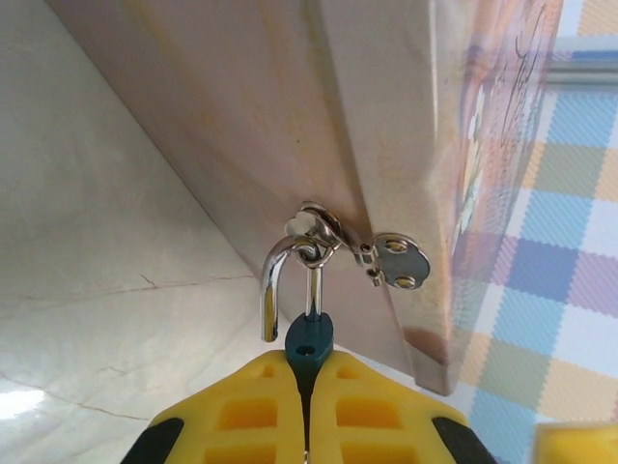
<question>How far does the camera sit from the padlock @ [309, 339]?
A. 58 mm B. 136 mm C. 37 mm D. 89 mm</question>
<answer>D</answer>
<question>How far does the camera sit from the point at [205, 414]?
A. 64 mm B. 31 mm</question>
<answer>A</answer>
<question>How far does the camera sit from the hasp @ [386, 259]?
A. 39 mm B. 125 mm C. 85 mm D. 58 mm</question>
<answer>C</answer>
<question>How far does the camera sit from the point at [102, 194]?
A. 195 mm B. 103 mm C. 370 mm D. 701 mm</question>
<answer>B</answer>
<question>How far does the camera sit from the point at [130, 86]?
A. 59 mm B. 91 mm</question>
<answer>B</answer>
